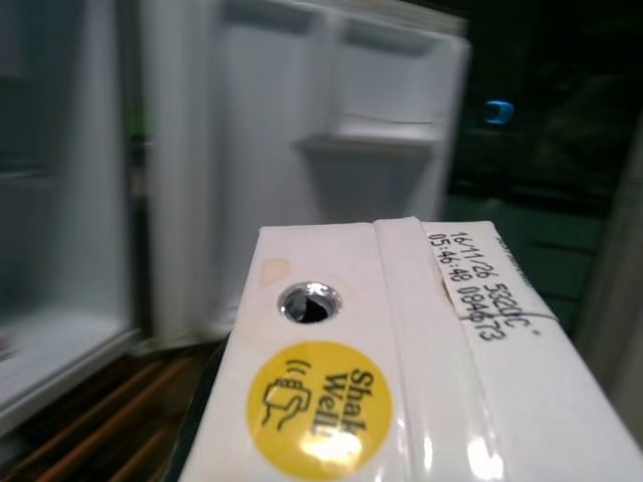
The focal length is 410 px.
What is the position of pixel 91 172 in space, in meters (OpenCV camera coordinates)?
(-0.263, -0.079, 0.456)

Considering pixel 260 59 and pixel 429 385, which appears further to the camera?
pixel 260 59

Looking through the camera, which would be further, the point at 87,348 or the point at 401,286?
the point at 87,348

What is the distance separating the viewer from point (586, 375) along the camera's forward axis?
2.54 inches

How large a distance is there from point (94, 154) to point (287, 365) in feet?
1.553

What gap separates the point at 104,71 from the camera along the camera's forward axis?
0.428m

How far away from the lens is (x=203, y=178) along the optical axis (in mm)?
421

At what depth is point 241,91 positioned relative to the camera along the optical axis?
466mm

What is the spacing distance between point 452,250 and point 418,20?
0.514 meters

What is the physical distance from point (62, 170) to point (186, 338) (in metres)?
0.240

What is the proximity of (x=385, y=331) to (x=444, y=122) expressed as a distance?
19.79 inches

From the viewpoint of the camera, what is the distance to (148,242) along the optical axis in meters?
0.453

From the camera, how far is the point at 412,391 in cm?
6.3

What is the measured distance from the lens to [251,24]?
1.450ft

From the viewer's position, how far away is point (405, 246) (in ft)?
0.255

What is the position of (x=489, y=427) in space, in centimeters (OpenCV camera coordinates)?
(2.4, 2.7, 6.0)

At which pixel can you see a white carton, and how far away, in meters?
[401, 362], 0.065 meters
